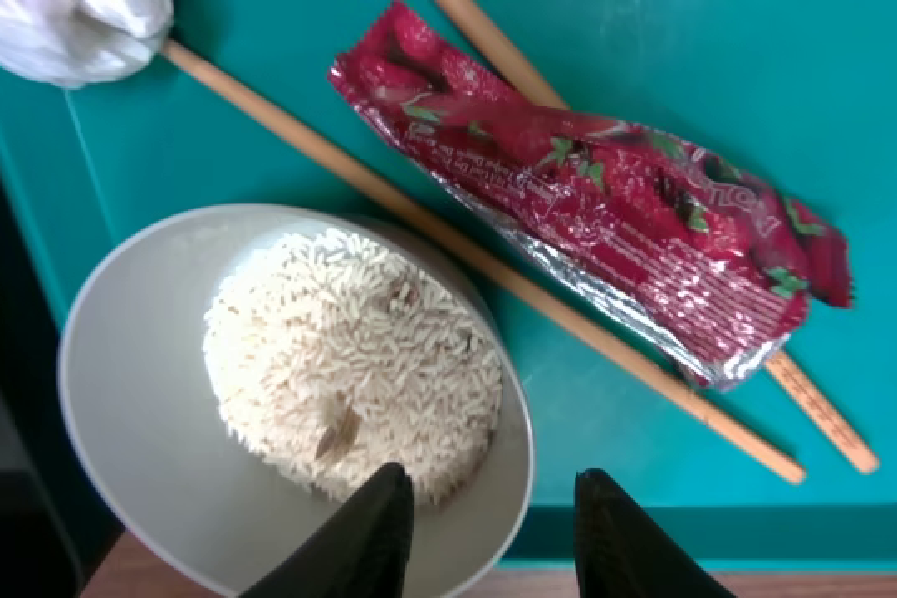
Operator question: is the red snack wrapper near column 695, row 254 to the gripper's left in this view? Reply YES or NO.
NO
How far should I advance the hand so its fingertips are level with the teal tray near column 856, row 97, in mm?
Around 74 mm
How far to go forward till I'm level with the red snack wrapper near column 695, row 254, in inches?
Around 1.9 in
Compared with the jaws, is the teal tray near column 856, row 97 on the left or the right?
Right
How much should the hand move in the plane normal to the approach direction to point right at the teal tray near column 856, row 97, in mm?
Right by 92 mm; up by 59 mm
